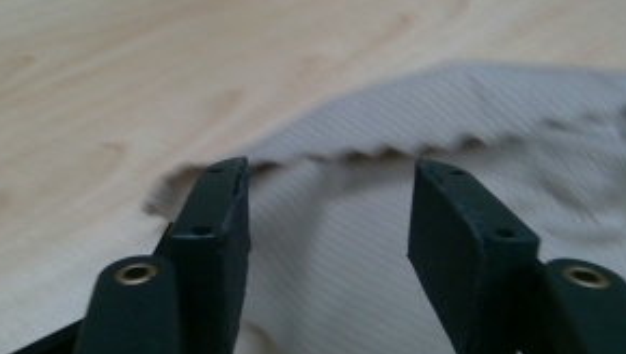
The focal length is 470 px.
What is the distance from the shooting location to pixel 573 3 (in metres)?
0.219

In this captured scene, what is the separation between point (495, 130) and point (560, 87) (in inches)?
1.40

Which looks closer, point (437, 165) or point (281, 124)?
point (437, 165)

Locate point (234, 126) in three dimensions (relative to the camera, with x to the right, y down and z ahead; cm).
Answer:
(-3.0, -1.9, 17.7)

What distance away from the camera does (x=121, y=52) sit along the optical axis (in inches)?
7.65

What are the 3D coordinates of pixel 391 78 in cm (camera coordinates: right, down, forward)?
(3.2, -4.0, 19.2)

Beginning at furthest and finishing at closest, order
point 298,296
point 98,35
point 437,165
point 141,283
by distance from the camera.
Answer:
1. point 98,35
2. point 298,296
3. point 437,165
4. point 141,283

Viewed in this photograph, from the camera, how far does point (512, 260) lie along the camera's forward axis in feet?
0.241

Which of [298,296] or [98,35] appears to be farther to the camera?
[98,35]

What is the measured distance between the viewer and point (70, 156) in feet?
0.550

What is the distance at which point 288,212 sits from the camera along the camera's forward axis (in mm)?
154

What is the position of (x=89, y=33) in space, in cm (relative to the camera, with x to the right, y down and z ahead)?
(-9.9, -6.3, 19.9)

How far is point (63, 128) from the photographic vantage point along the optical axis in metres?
0.174

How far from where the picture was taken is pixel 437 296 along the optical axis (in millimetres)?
91

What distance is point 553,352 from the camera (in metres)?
0.066

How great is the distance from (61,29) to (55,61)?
0.063 ft

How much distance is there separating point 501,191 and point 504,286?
9.8 centimetres

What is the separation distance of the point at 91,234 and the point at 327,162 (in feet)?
0.275

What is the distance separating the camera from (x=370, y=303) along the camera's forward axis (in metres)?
0.135

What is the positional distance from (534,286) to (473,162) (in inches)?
4.10

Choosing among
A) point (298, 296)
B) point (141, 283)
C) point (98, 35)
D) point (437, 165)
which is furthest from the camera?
point (98, 35)

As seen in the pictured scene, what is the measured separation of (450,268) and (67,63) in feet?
0.581
